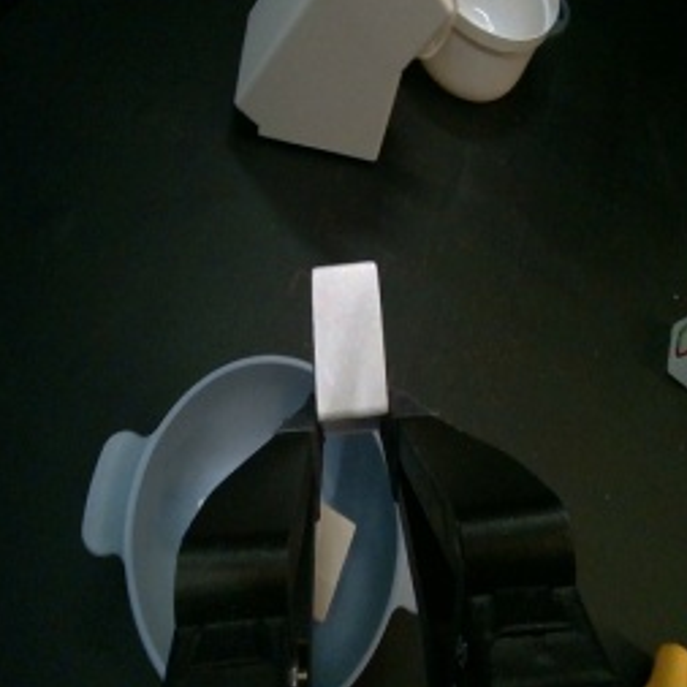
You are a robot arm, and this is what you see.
Weighing the point at 435,384 against the point at 460,150 for camera distance, the nearer is the point at 435,384.
Weighing the point at 335,93 against the point at 23,574 for camera distance, the nearer is the point at 23,574.
Weighing the point at 63,503 against the point at 47,90 for camera distance, the nearer is the point at 63,503.
The actual distance between the point at 63,503 and the point at 435,384 is close to 8.8 inches.
Along the camera's viewing axis, the point at 12,291 is 9.9 inches out.
